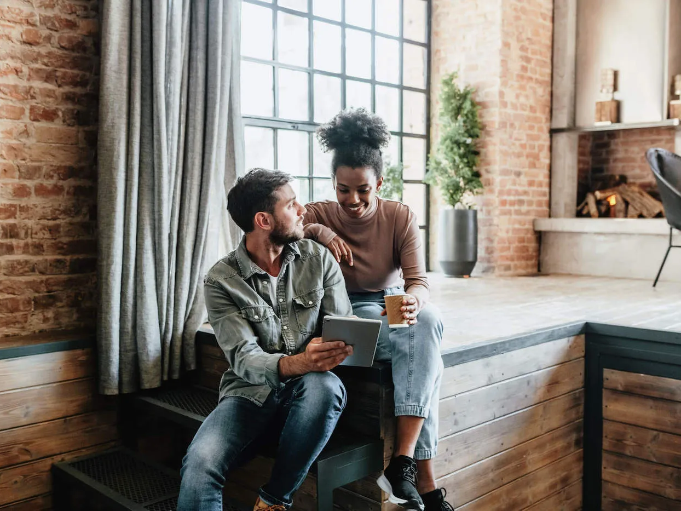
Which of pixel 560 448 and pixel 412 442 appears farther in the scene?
pixel 560 448

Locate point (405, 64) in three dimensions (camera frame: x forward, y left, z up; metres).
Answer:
(6.04, -0.59, 1.73)

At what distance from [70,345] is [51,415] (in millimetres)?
299

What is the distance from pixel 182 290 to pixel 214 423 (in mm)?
1051

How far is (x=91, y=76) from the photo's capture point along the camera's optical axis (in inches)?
117

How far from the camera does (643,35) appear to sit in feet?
18.7

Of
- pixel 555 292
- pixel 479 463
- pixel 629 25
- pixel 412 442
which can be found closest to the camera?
pixel 412 442

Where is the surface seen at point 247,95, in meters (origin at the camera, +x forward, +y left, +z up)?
(4.72, 0.66, 1.13)

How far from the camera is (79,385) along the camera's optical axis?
2.85 metres

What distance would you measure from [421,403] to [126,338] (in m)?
1.36

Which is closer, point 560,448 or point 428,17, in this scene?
point 560,448

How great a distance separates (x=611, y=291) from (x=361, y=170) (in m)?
2.98

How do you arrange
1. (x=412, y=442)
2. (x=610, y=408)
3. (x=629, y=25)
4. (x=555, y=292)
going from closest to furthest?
(x=412, y=442), (x=610, y=408), (x=555, y=292), (x=629, y=25)

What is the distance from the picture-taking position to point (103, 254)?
277 cm

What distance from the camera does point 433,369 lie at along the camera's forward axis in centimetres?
220

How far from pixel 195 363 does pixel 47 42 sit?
5.01 ft

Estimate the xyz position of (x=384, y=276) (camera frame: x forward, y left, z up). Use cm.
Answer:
(253, -17, -8)

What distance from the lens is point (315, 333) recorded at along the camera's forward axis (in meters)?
2.28

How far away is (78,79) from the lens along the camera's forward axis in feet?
9.61

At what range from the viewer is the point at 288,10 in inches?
197

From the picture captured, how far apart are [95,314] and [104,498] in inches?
35.9

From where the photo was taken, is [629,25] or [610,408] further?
[629,25]

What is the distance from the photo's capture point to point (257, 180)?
2186 mm
